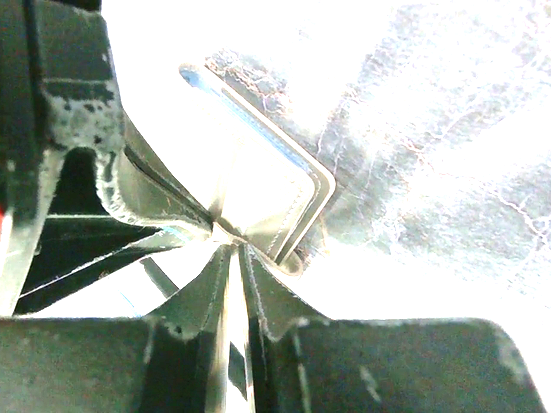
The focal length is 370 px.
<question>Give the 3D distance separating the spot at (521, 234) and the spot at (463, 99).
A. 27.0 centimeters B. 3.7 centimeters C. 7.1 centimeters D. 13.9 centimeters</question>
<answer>B. 3.7 centimeters</answer>
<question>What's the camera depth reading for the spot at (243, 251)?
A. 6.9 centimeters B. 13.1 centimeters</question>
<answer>B. 13.1 centimeters</answer>
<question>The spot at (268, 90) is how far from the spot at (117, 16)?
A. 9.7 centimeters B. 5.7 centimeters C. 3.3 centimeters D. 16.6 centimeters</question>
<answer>A. 9.7 centimeters</answer>
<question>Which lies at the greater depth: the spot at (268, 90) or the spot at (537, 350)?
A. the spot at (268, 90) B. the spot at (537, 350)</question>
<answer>A. the spot at (268, 90)</answer>
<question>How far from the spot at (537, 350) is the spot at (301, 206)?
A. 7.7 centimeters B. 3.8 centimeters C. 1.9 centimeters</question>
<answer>A. 7.7 centimeters</answer>
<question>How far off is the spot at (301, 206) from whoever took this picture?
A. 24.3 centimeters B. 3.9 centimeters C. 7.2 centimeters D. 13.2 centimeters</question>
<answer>D. 13.2 centimeters</answer>
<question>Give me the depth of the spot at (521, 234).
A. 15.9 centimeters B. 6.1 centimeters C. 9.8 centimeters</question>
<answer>C. 9.8 centimeters</answer>
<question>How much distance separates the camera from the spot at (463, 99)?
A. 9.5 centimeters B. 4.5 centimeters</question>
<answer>A. 9.5 centimeters</answer>
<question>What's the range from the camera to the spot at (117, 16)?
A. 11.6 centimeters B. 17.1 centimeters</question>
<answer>B. 17.1 centimeters</answer>
